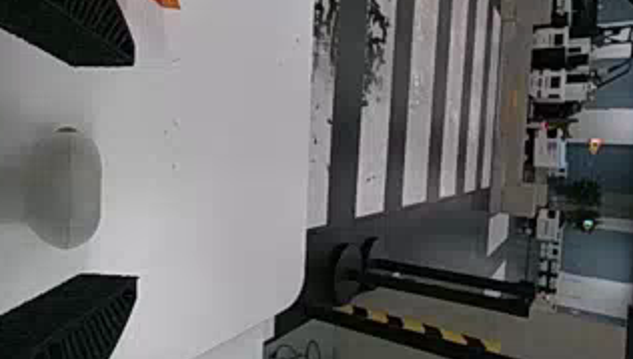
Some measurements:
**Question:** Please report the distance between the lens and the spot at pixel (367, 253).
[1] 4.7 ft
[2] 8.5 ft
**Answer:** 2

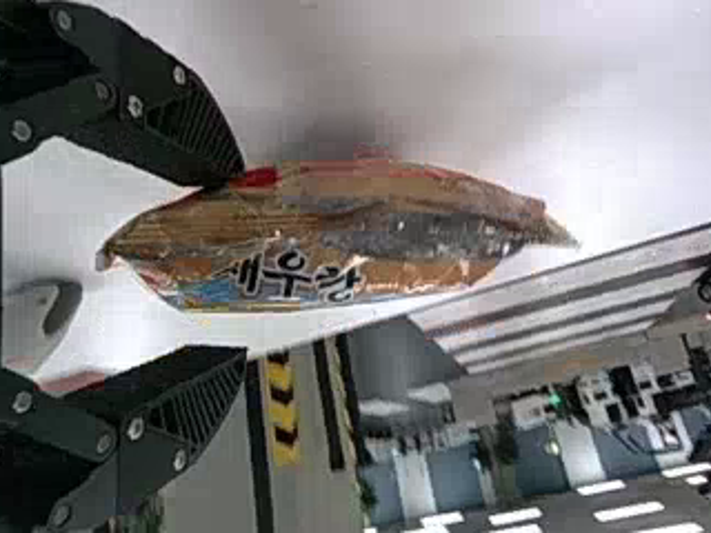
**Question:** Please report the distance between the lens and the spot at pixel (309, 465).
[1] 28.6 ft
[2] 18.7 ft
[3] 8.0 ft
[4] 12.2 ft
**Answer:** 3

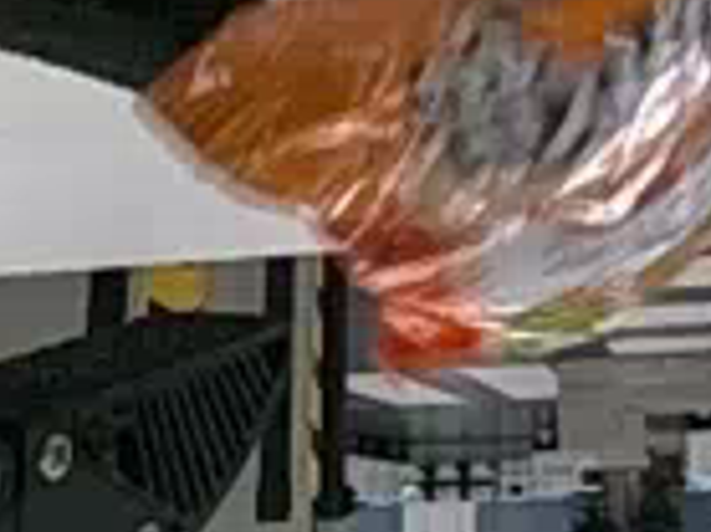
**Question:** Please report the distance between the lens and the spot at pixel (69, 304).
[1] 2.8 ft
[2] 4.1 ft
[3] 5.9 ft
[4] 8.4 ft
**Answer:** 4

